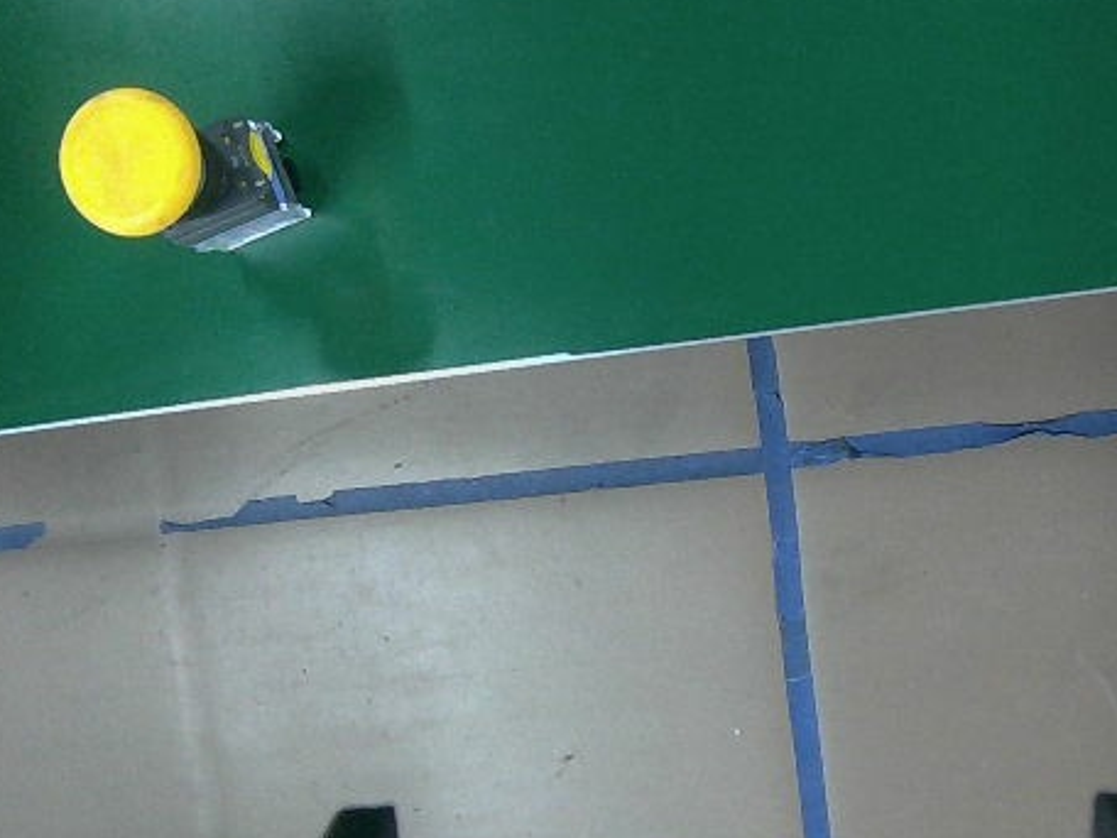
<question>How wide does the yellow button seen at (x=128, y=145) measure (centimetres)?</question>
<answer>3.7</answer>
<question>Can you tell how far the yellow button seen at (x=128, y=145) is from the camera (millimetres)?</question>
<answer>299</answer>
